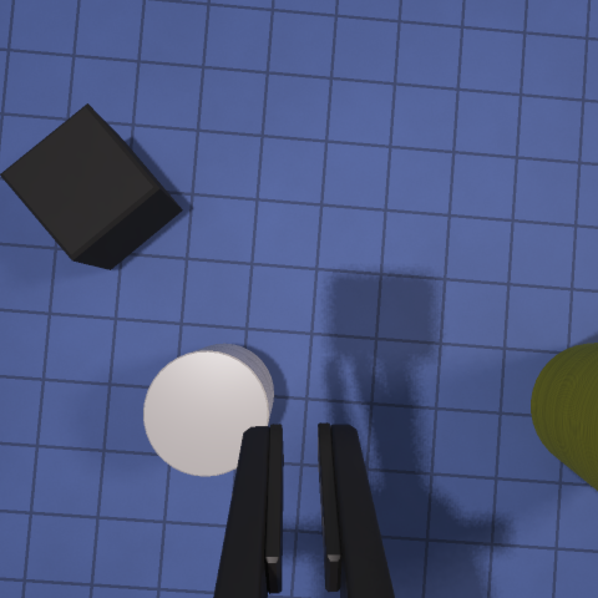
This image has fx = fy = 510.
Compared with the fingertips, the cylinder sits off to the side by 0.031 metres left.
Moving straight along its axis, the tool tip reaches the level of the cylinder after 0.072 metres.
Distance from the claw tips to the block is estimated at 0.138 metres.
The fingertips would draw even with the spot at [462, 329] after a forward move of 0.123 metres.
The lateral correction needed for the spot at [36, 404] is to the left.
